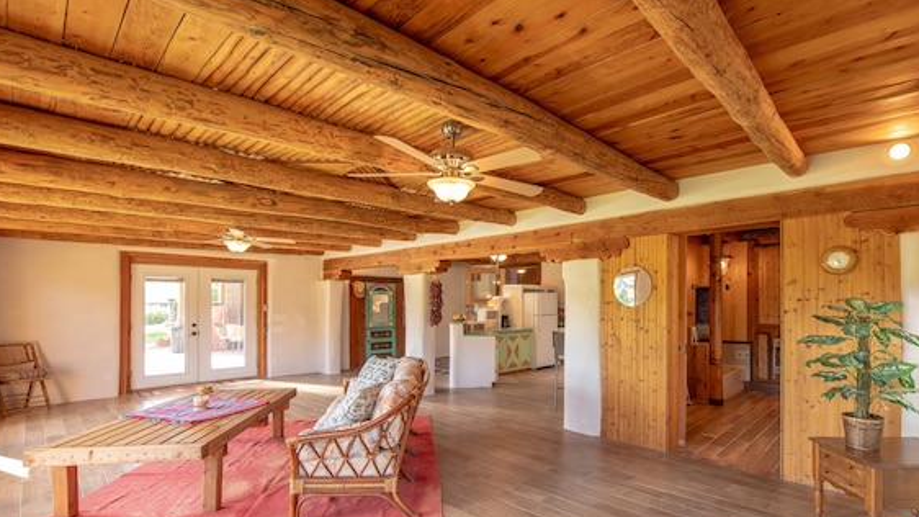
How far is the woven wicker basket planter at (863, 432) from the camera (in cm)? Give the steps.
Edge pixels: (842, 423), (884, 423)
Real span ≈ 26.0 cm
Apparent span = 884 - 842 = 42 px
Focal length ≈ 440 px
Depth = focal length · real span / apparent span = 440 · 26.0 / 42 = 272.4 cm
